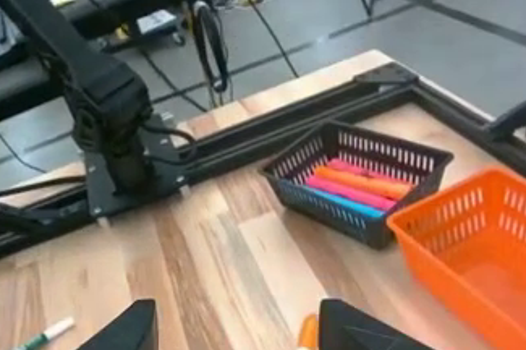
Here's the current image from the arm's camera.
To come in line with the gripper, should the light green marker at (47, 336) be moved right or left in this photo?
Right
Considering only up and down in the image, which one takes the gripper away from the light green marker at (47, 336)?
Up
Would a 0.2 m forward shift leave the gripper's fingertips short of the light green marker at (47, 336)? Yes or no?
Yes
